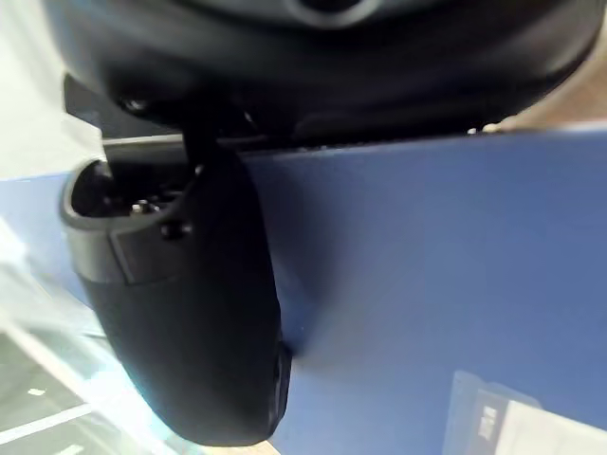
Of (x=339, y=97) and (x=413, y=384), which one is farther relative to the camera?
(x=413, y=384)

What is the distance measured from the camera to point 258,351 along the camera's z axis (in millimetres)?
73

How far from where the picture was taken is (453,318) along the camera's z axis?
2.83 inches

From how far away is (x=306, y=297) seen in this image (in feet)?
0.29

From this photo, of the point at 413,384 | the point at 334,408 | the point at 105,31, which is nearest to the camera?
the point at 105,31

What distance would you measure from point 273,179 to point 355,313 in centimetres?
4.5

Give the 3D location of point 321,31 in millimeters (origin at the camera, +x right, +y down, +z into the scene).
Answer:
(2, -29, 41)

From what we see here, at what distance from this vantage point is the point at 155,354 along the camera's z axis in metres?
0.06

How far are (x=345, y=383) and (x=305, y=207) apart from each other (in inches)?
2.77

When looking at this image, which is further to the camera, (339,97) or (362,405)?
(362,405)

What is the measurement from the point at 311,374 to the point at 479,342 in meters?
0.06

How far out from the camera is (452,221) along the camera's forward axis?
2.37 inches

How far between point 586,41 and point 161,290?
0.287 ft

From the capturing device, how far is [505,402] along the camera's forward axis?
3.11 inches

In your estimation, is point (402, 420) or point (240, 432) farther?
point (402, 420)

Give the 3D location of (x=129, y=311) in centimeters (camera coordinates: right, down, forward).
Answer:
(-3.5, 1.6, 5.6)

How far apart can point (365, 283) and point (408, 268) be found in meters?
0.01

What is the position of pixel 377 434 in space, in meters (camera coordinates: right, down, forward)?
(0.027, 0.081, 0.113)

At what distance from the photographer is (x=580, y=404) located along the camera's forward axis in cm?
7.0

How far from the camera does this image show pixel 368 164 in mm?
61

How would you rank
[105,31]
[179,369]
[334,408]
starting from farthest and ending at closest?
[334,408]
[179,369]
[105,31]

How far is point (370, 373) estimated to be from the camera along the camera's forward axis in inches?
3.75

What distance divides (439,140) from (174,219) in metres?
0.05
